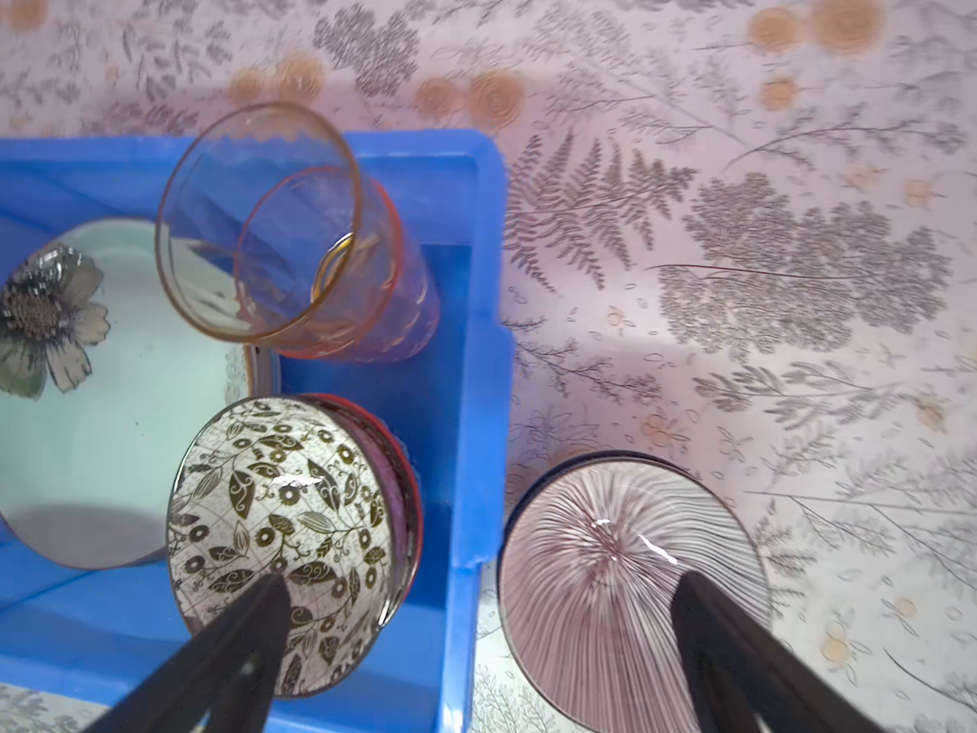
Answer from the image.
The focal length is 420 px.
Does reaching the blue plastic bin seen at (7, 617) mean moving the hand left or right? left
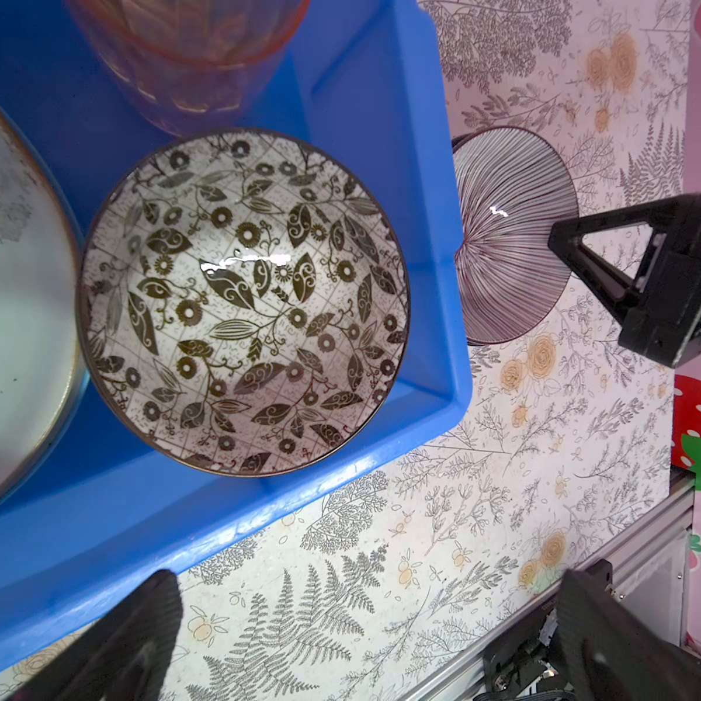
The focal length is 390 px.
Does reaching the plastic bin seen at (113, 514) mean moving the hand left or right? left
